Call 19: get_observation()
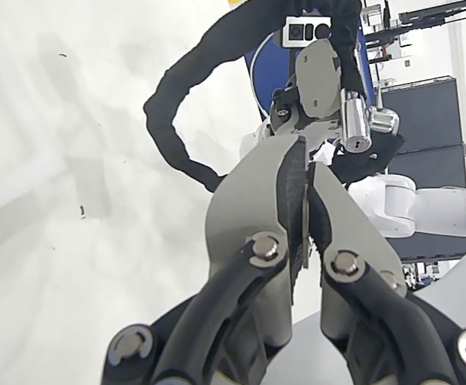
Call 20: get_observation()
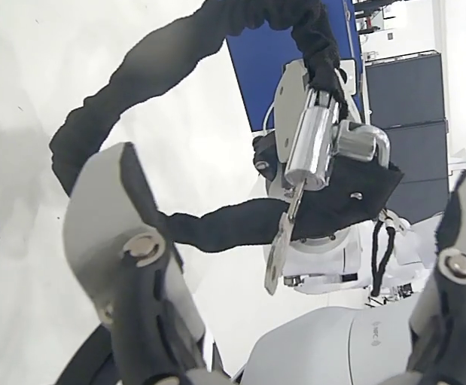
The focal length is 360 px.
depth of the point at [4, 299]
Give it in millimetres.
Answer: approximately 273 mm
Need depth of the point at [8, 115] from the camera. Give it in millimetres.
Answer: approximately 287 mm
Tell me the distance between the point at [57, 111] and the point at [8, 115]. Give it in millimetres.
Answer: approximately 43 mm
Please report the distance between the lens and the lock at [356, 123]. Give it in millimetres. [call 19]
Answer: approximately 241 mm
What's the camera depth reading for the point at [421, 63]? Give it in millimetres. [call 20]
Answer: approximately 3295 mm
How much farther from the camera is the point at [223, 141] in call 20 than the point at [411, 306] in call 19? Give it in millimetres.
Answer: 541 mm
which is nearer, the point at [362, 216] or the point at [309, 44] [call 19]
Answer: the point at [362, 216]
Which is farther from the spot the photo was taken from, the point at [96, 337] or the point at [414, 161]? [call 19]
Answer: the point at [414, 161]
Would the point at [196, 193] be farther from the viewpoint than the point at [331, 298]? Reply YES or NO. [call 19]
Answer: YES
